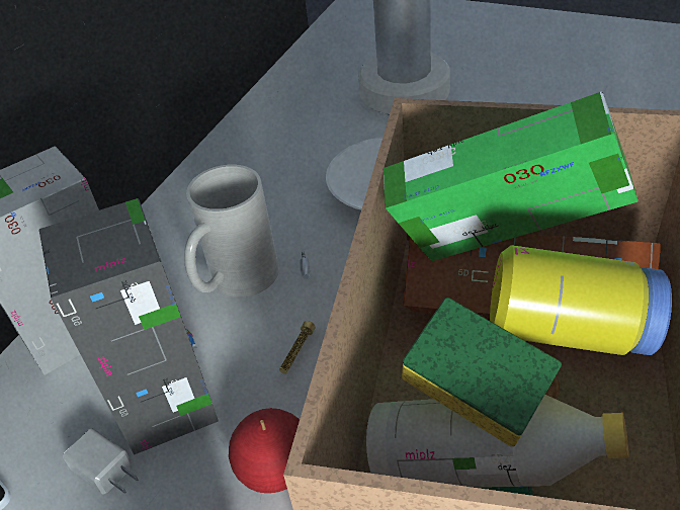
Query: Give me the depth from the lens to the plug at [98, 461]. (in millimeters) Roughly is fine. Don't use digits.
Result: five hundred eighty-five millimetres
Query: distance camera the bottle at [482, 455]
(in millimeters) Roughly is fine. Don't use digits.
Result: four hundred ninety-nine millimetres
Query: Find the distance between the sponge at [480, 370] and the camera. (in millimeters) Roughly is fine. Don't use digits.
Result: four hundred seventy-eight millimetres
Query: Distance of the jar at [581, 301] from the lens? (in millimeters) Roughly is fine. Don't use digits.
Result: four hundred seventy-eight millimetres
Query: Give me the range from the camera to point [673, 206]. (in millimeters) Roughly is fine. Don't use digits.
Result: six hundred thirty-nine millimetres
